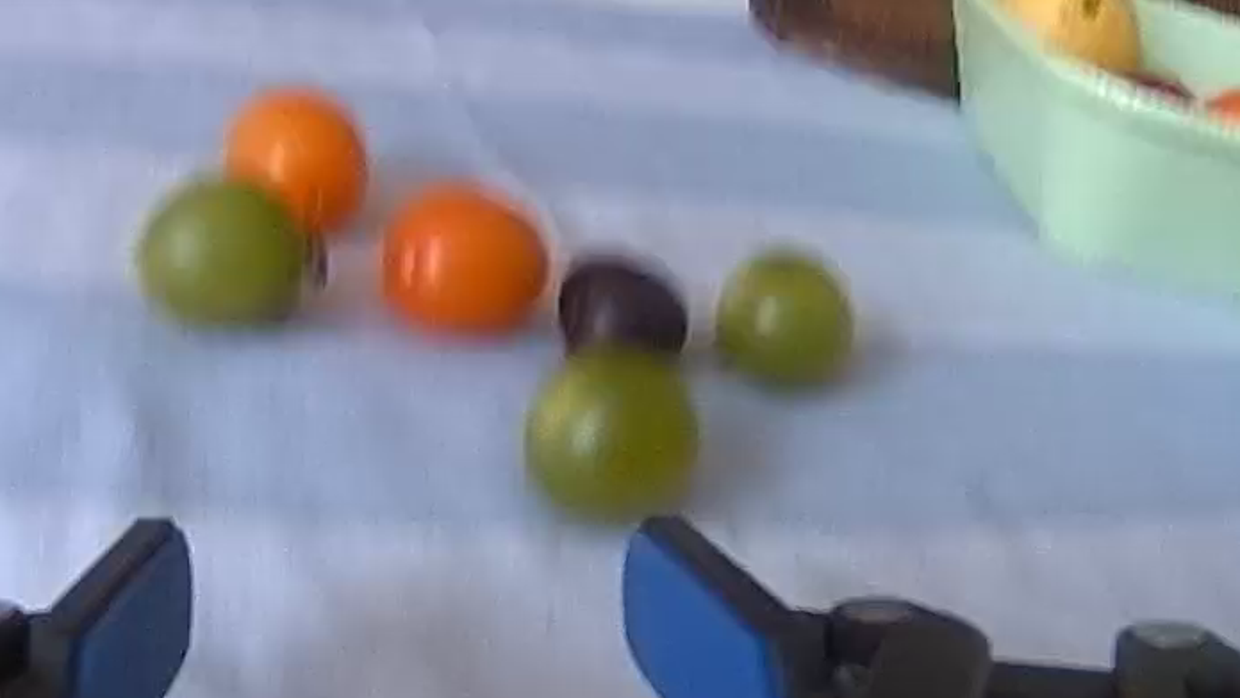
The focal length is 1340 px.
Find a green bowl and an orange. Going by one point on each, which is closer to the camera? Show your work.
Green bowl: at (1162, 191), depth ≈ 31.9 cm
Orange: at (320, 134), depth ≈ 28.0 cm
Compare the depths: 28.0 < 31.9
Closer to the camera: orange
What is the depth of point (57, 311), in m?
0.24
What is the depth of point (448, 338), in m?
0.26
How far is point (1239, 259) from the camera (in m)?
0.33
